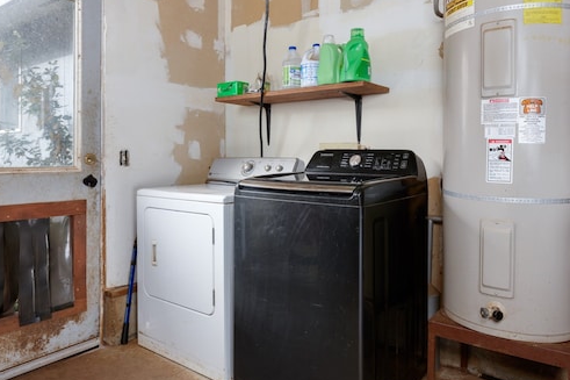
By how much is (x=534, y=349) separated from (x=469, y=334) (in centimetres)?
21

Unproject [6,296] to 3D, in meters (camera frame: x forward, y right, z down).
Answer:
(1.93, -1.34, 0.51)

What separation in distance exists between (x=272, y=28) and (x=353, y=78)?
0.91 m

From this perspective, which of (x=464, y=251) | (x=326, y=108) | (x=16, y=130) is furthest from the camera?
(x=326, y=108)

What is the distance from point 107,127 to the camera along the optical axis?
2.21 m

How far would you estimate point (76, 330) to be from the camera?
2.17 metres

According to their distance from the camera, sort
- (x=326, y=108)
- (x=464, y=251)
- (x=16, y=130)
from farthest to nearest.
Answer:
(x=326, y=108)
(x=16, y=130)
(x=464, y=251)

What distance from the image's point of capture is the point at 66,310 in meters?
2.12

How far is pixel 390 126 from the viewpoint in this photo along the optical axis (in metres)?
2.13

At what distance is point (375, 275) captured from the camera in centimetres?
146

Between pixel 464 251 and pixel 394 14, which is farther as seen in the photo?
pixel 394 14

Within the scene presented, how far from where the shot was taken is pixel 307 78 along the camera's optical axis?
7.10ft

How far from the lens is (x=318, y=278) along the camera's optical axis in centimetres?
151

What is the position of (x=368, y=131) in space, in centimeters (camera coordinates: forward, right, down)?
(222, 48, -33)

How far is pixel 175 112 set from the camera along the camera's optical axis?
2.55 metres

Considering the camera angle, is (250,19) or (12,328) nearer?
(12,328)

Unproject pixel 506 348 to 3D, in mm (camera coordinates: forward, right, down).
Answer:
(1399, 786, 558)

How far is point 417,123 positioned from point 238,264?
116 cm

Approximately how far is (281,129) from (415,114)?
90 cm

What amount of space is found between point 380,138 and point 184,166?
1.28 meters

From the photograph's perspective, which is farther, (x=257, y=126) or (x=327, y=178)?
(x=257, y=126)

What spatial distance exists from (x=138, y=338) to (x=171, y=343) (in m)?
0.32

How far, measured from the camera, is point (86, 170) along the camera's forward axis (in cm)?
215
